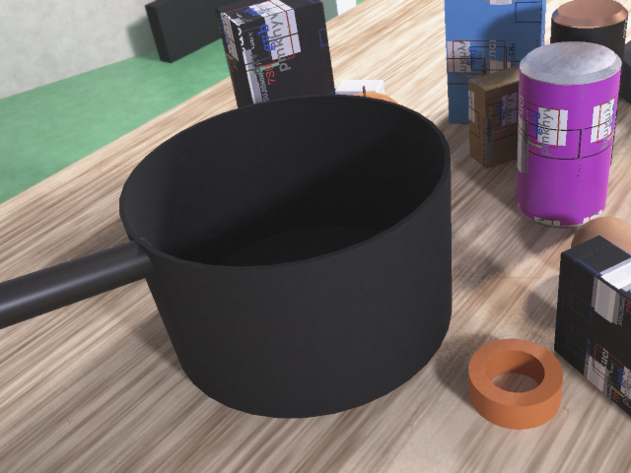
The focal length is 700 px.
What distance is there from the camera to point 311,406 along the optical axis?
404 mm

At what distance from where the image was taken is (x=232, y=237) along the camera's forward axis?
1.780 feet

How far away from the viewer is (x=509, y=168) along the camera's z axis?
0.598 meters

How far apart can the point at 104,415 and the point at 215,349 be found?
10.0 centimetres

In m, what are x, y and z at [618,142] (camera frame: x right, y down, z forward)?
(0.265, -0.082, 0.605)

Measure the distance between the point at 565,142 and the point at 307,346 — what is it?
0.236 m

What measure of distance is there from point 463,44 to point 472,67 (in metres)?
0.023

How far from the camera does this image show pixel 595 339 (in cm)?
38.0

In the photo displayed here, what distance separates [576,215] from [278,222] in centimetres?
22.5

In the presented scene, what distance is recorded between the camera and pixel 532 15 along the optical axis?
0.590 m

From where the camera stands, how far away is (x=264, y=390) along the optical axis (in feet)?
1.310

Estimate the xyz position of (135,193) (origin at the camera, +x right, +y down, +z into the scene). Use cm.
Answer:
(-11.3, -2.7, 44.1)

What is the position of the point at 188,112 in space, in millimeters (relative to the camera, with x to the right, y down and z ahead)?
(-143, -140, 790)

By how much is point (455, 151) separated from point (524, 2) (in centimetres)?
13.8

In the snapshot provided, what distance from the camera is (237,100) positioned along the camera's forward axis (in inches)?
26.68

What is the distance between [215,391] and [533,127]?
278 millimetres

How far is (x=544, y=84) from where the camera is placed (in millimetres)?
458

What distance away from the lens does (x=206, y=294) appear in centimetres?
36.2
